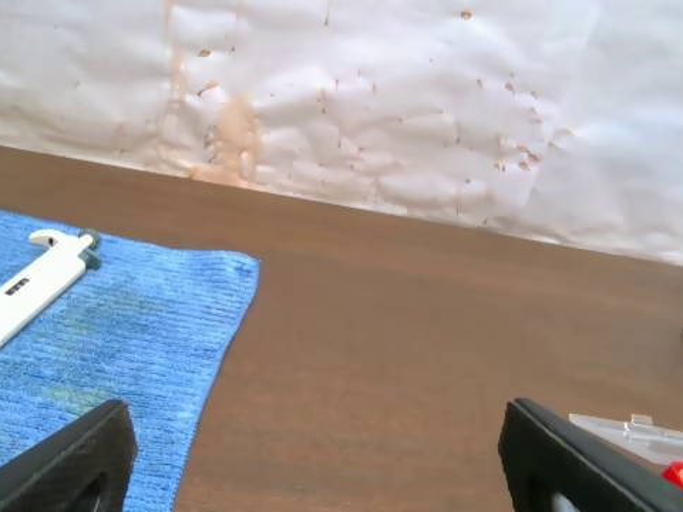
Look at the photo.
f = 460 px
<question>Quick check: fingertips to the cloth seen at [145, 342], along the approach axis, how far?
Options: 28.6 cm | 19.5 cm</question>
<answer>19.5 cm</answer>
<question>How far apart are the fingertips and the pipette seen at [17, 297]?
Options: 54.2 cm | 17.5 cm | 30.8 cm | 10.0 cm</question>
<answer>30.8 cm</answer>
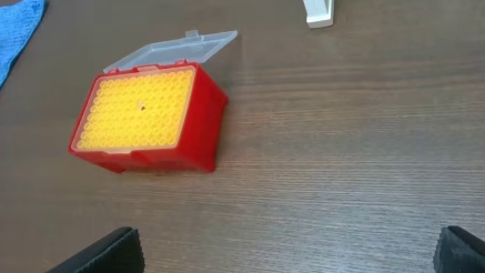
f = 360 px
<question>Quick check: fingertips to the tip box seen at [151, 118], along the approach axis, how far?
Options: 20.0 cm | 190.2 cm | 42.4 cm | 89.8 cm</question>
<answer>20.0 cm</answer>
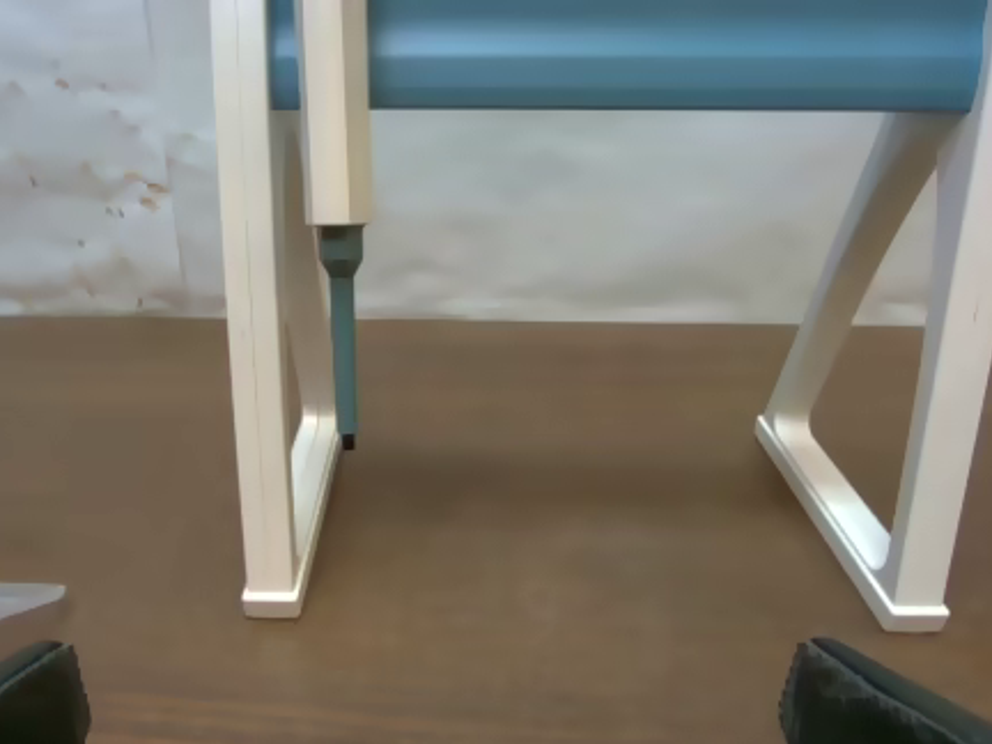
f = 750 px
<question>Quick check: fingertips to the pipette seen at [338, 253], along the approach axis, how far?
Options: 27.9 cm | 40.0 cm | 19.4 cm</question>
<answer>19.4 cm</answer>
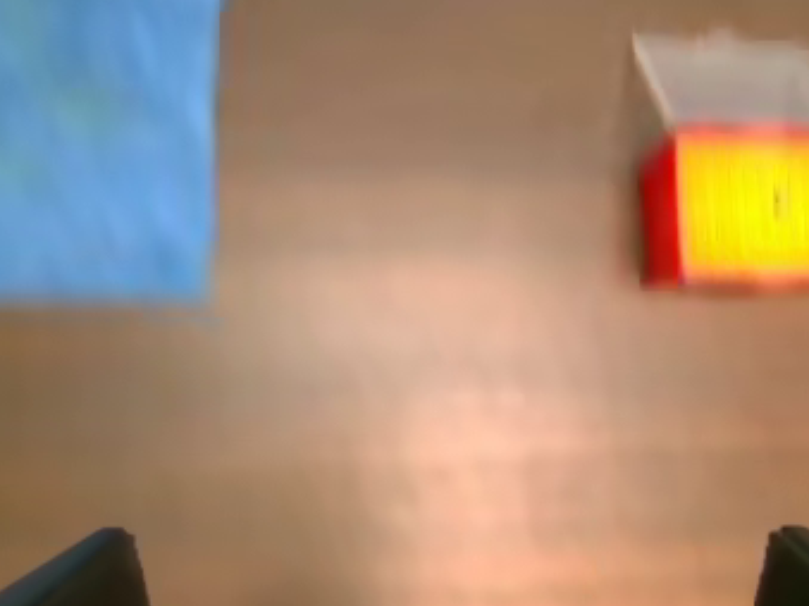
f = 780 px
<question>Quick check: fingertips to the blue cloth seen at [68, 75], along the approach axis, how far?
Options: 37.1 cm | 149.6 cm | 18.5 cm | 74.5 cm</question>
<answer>37.1 cm</answer>
